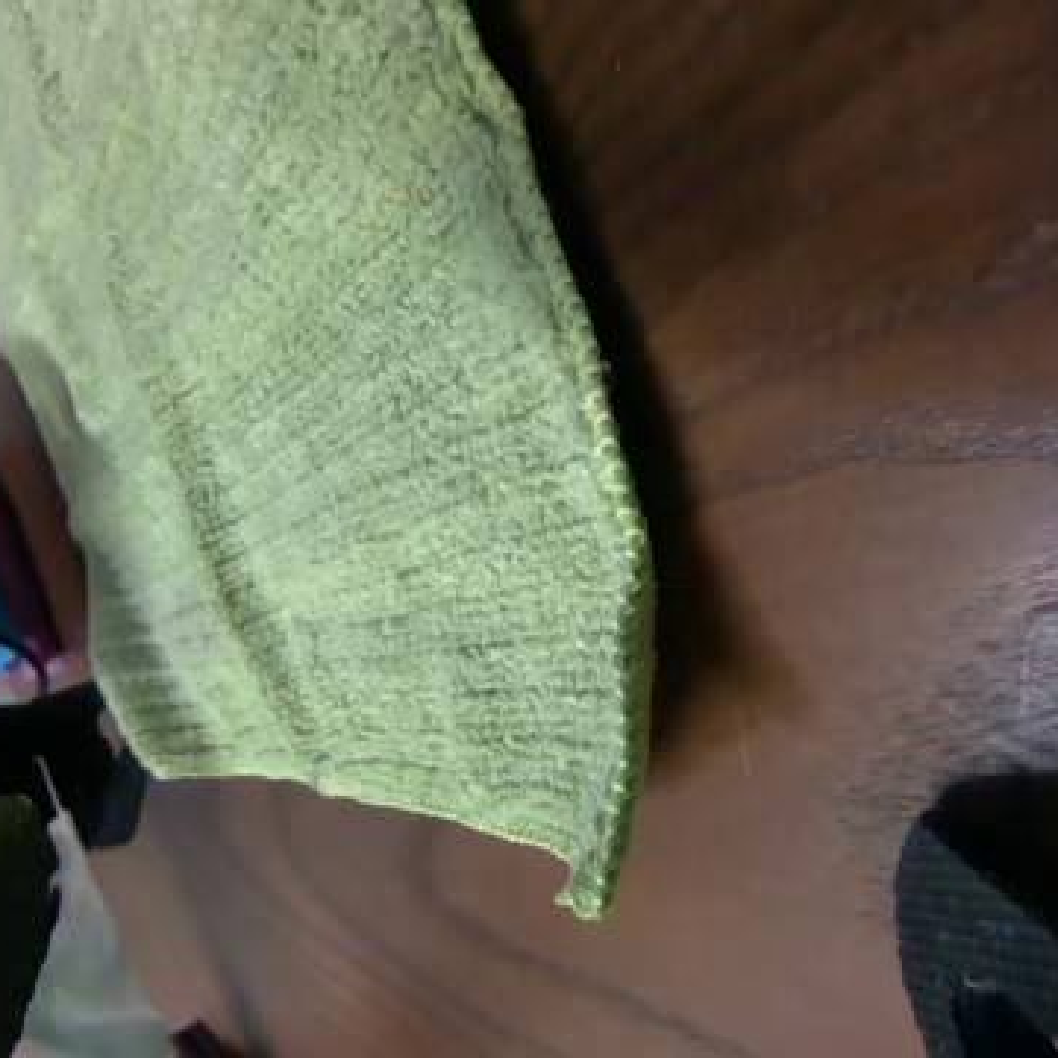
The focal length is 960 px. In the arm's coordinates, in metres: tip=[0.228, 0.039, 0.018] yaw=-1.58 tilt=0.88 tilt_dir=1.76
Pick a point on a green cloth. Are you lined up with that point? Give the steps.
Green cloth: at (227, 180)
Where the gripper would land, going straight down: (669, 731)
Gap right in the picture ≈ -0.107 m
Gap up in the picture ≈ 0.042 m
Picture right, in the arm's axes = (cos(yaw), sin(yaw)) = (cos(-1.58), sin(-1.58)) = (-0.009, -1.000)
Picture up, in the arm's axes = (-sin(yaw), cos(yaw)) = (1.000, -0.009)
Move = gap right · picture right + gap up · picture up = -0.107 · (-0.009, -1.000) + 0.042 · (1.000, -0.009) = (0.043, 0.107) m
Goal = tip + move = (0.228, 0.039) + (0.043, 0.107) = (0.271, 0.146) m
Distance to move = √(0.043² + 0.107²) = 0.115 m
Lined up (within 0.02 m)? 0.115 ≥ 0.02, so no
